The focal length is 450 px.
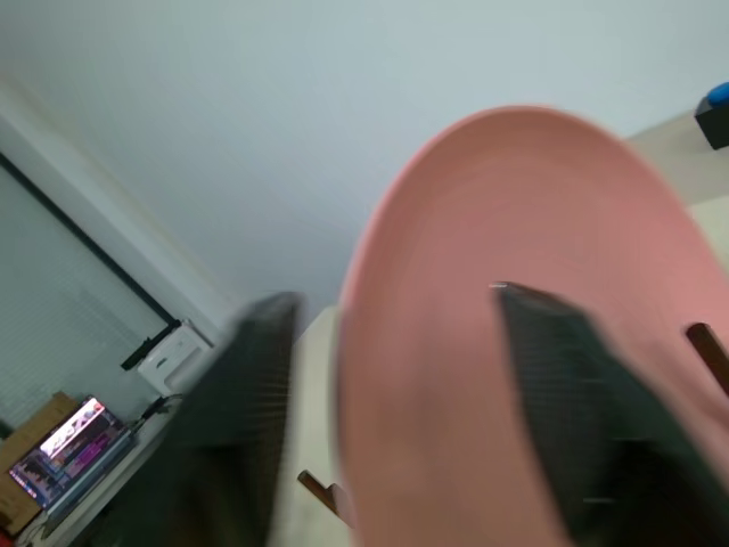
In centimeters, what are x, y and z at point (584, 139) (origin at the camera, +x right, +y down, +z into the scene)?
(8.6, -5.1, 16.9)

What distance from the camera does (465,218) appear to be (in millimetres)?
145

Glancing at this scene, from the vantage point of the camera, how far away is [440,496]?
9.1cm

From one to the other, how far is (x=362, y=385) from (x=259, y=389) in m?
0.035

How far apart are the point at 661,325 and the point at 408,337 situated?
12.3cm

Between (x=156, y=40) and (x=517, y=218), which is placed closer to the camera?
(x=517, y=218)

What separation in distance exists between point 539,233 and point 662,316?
0.211ft

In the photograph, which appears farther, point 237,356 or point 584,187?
point 584,187

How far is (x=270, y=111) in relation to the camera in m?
0.868

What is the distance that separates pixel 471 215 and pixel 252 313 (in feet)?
0.293

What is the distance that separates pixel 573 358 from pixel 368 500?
0.049 metres

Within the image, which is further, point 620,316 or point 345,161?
point 345,161

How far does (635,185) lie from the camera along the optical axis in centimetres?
18.2

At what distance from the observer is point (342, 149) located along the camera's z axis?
33.15 inches

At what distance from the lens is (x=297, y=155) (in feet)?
2.984

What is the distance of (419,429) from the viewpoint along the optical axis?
9.8cm

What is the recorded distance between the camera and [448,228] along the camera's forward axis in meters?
0.140

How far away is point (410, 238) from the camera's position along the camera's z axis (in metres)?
0.126

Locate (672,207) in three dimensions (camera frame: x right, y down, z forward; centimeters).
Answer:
(13.2, -2.8, 18.7)

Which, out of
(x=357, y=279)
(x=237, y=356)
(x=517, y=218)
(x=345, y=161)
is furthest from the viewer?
(x=345, y=161)

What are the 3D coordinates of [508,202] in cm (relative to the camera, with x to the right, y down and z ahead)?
(5.3, -2.5, 15.7)

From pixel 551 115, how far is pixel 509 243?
4.8 cm

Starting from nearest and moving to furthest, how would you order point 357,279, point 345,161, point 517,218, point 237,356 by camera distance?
point 237,356, point 357,279, point 517,218, point 345,161
